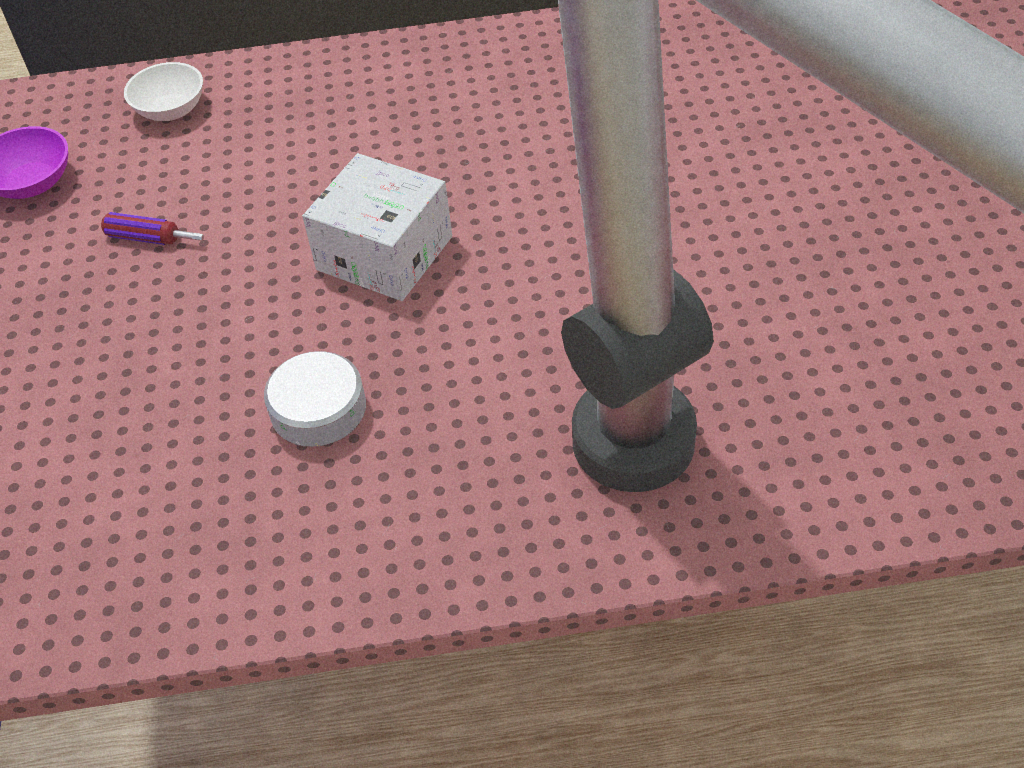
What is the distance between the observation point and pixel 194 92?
1381mm

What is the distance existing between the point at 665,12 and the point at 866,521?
710mm

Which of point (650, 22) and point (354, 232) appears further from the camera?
point (354, 232)

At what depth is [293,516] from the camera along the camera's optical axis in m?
1.031

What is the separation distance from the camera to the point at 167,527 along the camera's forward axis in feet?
3.383

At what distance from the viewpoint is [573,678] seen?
1.824 metres

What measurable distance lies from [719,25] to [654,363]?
0.655 metres

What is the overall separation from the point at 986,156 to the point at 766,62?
817 millimetres

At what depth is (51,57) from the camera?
5.278ft

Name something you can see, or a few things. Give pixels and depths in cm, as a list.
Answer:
- can (315, 399): 106.3 cm
- screwdriver (144, 229): 123.1 cm

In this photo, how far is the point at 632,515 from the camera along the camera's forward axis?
101.3 centimetres

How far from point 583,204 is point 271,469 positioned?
38.5 centimetres

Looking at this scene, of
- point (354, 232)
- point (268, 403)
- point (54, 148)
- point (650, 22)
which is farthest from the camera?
point (54, 148)

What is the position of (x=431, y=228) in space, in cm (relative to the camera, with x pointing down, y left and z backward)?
(-14.8, 7.6, -118.0)

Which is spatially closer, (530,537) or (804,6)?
(804,6)

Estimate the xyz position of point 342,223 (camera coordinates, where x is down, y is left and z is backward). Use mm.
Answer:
(-148, 156, -1143)

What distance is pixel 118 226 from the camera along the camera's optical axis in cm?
123.6

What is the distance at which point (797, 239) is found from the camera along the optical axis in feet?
3.935
